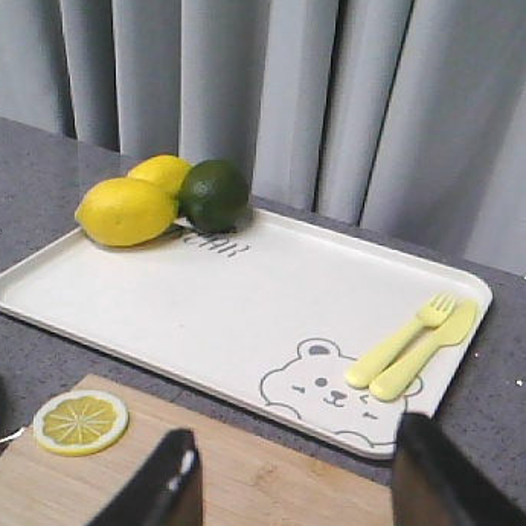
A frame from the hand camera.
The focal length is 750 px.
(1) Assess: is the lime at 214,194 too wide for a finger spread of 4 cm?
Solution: Yes.
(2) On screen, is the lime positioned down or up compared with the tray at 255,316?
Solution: up
